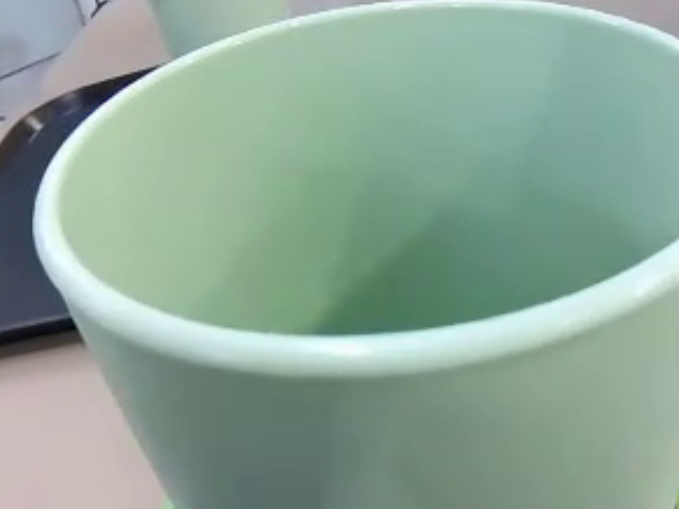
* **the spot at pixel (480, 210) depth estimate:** 5 in
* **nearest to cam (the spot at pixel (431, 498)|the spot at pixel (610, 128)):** the spot at pixel (431, 498)
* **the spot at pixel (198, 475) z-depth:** 3 in
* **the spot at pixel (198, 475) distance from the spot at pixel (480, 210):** 3 in
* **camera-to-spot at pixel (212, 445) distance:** 3 in
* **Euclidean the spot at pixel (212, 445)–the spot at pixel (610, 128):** 3 in
